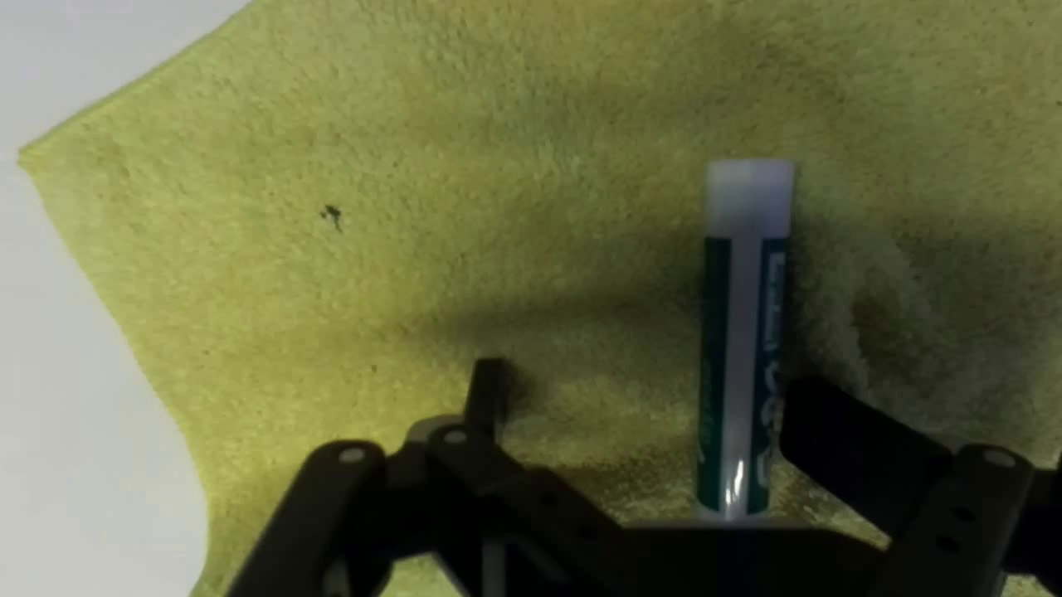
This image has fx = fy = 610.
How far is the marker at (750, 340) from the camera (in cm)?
13.3
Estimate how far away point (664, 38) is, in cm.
14.0
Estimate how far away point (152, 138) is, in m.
0.164
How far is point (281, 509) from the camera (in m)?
0.097
